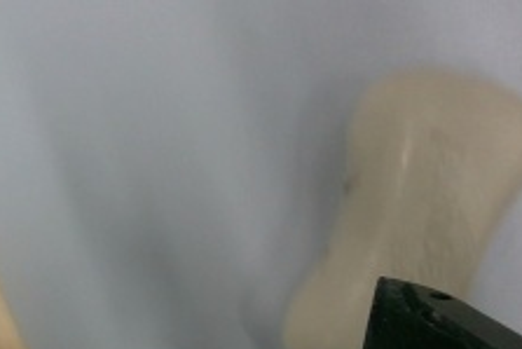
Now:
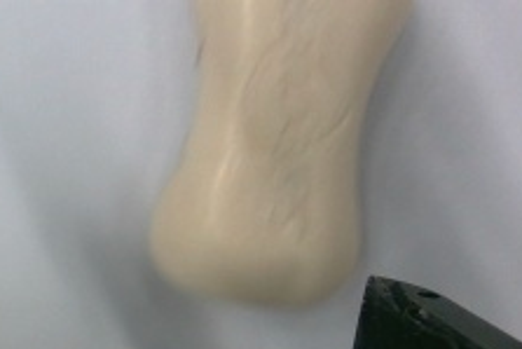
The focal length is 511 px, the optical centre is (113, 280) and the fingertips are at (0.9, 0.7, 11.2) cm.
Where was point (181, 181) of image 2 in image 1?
[318, 286]
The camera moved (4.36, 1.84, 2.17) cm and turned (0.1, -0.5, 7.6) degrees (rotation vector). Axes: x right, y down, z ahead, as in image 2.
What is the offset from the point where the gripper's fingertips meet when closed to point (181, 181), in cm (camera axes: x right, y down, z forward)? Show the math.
Match in image 1: (318, 286)
Lens distortion: small
With the camera's turn undone = (318, 286) rotated by (-0.1, 0.5, -7.6) degrees = (322, 259)
Shift in x = 322 - 181 = 141 px
Pixels from centre = 322 - 113 = 209 px
Depth = (focal length · move right - pixels from centre · move ahead) / shift = (511 · 4.36 - 209 · 2.17) / 141 = (2227.96 - 453.53) / 141 = 1774.43 / 141 = 12.6 cm
Right of the camera = (x - centre x) · depth / focal length = (181 - 113) · 12.6 / 511 = 1.7 cm
Down from the camera = (y - centre y) · depth / focal length = (181 - 280) · 12.6 / 511 = -2.4 cm
Offset = (right, down, depth) - fingertips = (1.7, -2.4, 12.6) - (0.9, 0.7, 11.2) = (0.8, -3.1, 1.4) cm
Is that point where the fingertips would close? no
